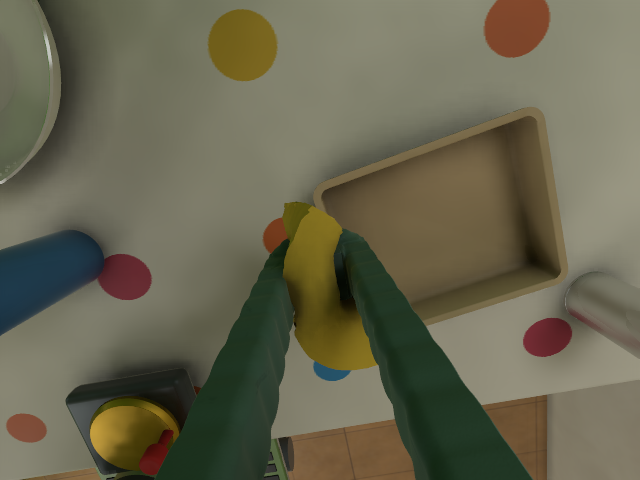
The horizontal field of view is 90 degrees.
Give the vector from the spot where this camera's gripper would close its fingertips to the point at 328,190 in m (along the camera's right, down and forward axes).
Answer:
(0.010, -0.071, 0.123)

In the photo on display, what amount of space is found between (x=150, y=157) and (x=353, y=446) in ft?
5.407

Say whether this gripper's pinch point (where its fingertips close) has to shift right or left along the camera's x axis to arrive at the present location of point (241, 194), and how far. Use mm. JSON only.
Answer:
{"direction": "left", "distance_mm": 89}

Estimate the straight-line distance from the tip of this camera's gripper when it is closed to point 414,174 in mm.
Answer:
182

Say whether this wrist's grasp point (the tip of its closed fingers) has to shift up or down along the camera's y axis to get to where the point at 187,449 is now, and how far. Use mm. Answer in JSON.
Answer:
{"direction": "down", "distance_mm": 36}

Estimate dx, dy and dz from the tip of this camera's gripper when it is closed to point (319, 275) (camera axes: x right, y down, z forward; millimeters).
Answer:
(0, 4, -57)

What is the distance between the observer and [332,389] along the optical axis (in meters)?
0.436

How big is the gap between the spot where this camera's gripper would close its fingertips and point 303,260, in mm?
59

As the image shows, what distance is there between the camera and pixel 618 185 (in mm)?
363

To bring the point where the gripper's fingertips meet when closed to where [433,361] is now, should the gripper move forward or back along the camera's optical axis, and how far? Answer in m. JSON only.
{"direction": "back", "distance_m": 0.142}

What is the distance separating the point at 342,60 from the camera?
0.325 m

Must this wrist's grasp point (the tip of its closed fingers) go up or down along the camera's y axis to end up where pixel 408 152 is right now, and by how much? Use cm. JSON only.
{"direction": "up", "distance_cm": 9.9}

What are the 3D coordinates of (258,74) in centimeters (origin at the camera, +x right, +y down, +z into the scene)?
(-6.3, -17.0, 32.8)

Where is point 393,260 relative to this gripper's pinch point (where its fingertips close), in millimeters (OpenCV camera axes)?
(88, 8, 147)

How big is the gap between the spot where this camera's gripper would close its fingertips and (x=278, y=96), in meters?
0.199

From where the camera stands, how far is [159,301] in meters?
0.397

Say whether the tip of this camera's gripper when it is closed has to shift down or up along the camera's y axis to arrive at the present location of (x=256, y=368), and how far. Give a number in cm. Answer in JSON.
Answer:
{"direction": "down", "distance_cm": 2.7}

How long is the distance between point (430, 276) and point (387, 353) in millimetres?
304

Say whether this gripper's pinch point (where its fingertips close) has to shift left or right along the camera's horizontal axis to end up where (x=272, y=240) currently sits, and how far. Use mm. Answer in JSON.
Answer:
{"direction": "left", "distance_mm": 56}

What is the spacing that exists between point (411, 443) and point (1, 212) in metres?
0.488
